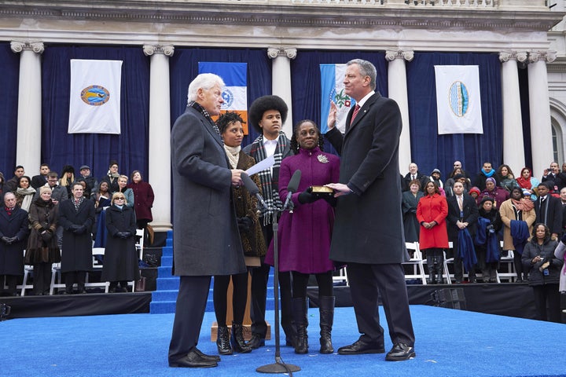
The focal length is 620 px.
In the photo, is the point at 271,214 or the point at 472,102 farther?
the point at 472,102

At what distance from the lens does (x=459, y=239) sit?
1220 cm

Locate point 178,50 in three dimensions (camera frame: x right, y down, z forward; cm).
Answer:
(-307, -404, 1816)

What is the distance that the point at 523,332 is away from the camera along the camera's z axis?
592cm

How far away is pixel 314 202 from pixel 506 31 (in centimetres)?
1629

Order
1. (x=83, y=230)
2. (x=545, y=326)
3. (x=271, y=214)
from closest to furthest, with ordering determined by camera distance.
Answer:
1. (x=271, y=214)
2. (x=545, y=326)
3. (x=83, y=230)

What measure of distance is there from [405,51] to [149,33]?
298 inches

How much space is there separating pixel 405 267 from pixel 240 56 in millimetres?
8272

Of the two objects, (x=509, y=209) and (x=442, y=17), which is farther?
(x=442, y=17)

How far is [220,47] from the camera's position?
59.6 ft

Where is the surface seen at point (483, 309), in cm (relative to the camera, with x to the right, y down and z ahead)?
(375, 226, 1159)

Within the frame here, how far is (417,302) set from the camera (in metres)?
11.6

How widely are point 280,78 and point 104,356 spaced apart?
46.1 feet

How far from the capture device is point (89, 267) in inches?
440

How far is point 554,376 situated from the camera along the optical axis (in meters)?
3.56

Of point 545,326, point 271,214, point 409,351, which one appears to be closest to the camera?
point 409,351

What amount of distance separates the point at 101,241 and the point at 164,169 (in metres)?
5.05

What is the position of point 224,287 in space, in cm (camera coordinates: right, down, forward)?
(-47, 79, 496)

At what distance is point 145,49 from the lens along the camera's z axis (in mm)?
17672

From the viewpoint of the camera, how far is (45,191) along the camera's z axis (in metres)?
11.5

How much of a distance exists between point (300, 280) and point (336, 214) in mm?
640

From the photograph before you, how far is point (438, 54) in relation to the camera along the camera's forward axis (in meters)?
18.9

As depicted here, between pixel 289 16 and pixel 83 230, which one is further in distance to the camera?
pixel 289 16
